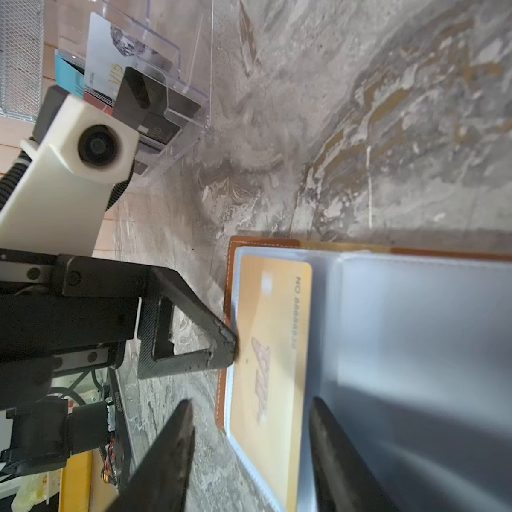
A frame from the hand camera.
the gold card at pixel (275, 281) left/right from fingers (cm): 1.2 right
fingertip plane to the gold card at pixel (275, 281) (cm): 3.8
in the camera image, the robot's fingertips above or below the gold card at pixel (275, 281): below
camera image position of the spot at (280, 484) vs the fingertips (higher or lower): lower
